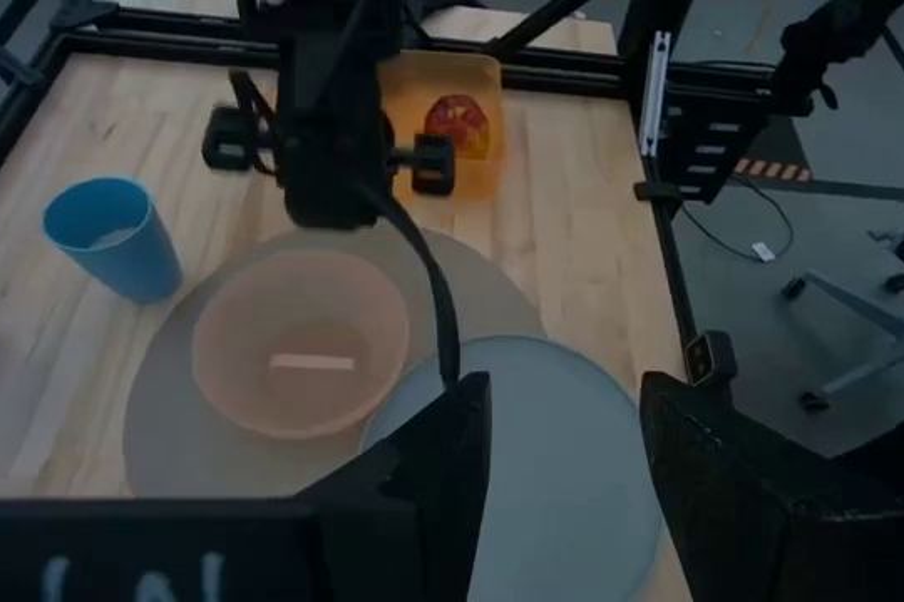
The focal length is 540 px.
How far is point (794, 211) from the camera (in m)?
1.910
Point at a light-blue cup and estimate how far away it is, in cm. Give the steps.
Pixel: (102, 219)
Endpoints: (88, 272), (153, 207)
Apparent size = sqrt((153 - 88)^2 + (272 - 207)^2) = 92 px
Physical size: about 7.4 cm
Depth = focal length * physical size / apparent size = 540 * 7.4 / 92 = 43.4 cm
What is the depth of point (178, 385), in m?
0.473
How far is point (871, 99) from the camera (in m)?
2.380
